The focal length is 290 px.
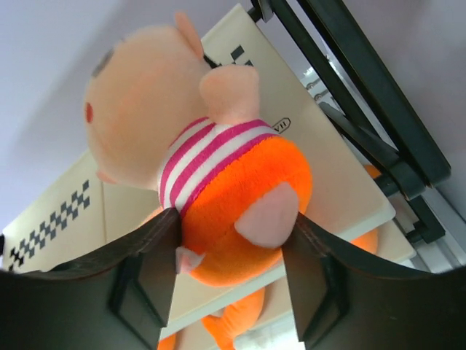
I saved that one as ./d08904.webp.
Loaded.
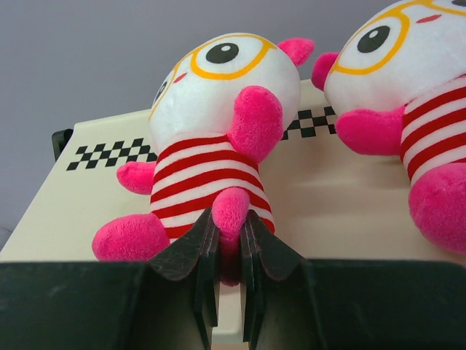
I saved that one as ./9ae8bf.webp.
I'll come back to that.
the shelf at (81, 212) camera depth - 26.8 centimeters
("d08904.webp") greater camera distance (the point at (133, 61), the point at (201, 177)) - The point at (133, 61)
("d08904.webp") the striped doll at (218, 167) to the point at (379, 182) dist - 9.6 centimeters
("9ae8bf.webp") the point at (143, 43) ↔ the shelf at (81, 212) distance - 24.1 centimeters
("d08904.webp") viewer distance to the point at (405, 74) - 22.6 centimeters
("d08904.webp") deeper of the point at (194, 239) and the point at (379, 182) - The point at (379, 182)
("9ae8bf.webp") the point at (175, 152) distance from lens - 16.9 centimeters
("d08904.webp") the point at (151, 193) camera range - 26.4 centimeters
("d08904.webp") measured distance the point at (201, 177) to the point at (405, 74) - 19.9 centimeters
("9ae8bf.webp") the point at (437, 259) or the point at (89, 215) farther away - The point at (89, 215)
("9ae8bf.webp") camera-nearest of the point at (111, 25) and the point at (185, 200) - The point at (185, 200)
